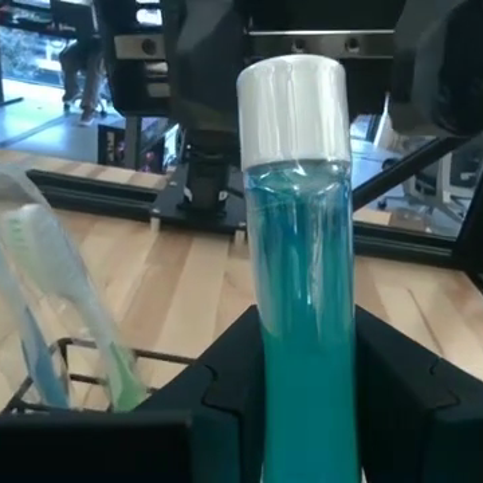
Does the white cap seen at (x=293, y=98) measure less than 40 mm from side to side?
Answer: yes
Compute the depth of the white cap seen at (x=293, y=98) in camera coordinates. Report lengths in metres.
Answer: 0.083
